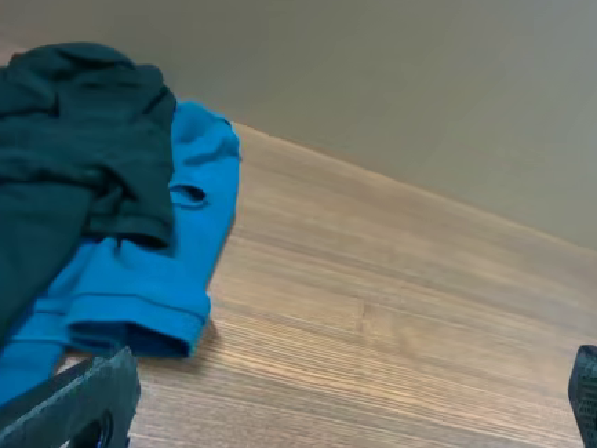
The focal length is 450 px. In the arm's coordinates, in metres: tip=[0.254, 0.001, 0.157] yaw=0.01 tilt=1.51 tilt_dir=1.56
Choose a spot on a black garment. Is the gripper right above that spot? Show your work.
Black garment: pixel (46, 161)
Spot straight below the gripper: below the picture
Gap right in the picture ~ -0.190 m
Gap up in the picture ~ 0.228 m
Picture right, in the arm's axes = (cos(yaw), sin(yaw)) = (cos(0.01), sin(0.01)) = (1.000, 0.010)
Picture up, in the arm's axes = (-sin(yaw), cos(yaw)) = (-0.010, 1.000)
Move = gap right * picture right + gap up * picture up = -0.190 * (1.000, 0.010) + 0.228 * (-0.010, 1.000) = (-0.192, 0.226) m
Target = tip + move = (0.254, 0.001) + (-0.192, 0.226) = (0.062, 0.227) m
Length of the move = sqrt((-0.192)**2 + 0.226**2) = 0.297 m
Lined up (within 0.02 m)? 0.297 >= 0.02, so no
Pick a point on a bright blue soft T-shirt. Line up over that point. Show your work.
Bright blue soft T-shirt: pixel (126, 298)
Spot straight below the gripper: below the picture
Gap right in the picture ~ -0.091 m
Gap up in the picture ~ 0.139 m
Picture right, in the arm's axes = (cos(yaw), sin(yaw)) = (cos(0.01), sin(0.01)) = (1.000, 0.010)
Picture up, in the arm's axes = (-sin(yaw), cos(yaw)) = (-0.010, 1.000)
Move = gap right * picture right + gap up * picture up = -0.091 * (1.000, 0.010) + 0.139 * (-0.010, 1.000) = (-0.092, 0.138) m
Target = tip + move = (0.254, 0.001) + (-0.092, 0.138) = (0.162, 0.139) m
Length of the move = sqrt((-0.092)**2 + 0.138**2) = 0.166 m
Lined up already (within 0.02 m)? 0.166 >= 0.02, so no
